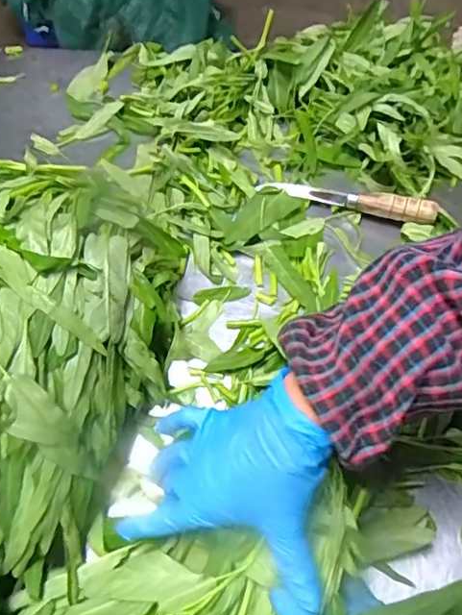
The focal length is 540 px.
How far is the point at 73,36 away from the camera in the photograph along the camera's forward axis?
171.3 cm

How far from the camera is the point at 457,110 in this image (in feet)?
2.136

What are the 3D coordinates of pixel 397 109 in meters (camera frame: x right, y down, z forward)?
(0.192, -0.229, 0.633)

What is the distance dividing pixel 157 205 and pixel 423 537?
1.446 feet

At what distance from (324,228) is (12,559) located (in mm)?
430

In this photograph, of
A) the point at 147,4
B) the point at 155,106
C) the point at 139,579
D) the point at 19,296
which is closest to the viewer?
the point at 139,579

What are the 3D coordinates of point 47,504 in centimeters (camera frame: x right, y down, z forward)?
(-13.2, 14.2, 39.0)

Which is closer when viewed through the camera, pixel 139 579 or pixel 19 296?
pixel 139 579

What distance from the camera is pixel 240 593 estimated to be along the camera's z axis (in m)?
0.368

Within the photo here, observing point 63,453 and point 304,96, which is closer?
point 63,453

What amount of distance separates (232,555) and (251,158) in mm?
470

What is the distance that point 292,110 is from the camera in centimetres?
68.0

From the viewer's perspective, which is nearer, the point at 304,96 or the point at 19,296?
the point at 19,296

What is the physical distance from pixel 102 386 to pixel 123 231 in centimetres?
14.3

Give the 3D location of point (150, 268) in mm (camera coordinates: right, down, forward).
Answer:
(-78, -37, 522)

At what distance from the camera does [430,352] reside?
28.6 cm

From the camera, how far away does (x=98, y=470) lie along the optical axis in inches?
16.80

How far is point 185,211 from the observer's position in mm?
617

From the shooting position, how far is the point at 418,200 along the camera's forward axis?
1.917 feet

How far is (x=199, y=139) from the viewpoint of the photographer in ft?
2.172

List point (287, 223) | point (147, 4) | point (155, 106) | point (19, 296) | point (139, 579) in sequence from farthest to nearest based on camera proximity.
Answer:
point (147, 4)
point (155, 106)
point (287, 223)
point (19, 296)
point (139, 579)

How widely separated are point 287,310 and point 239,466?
24.5 centimetres

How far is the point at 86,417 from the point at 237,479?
14.6 centimetres
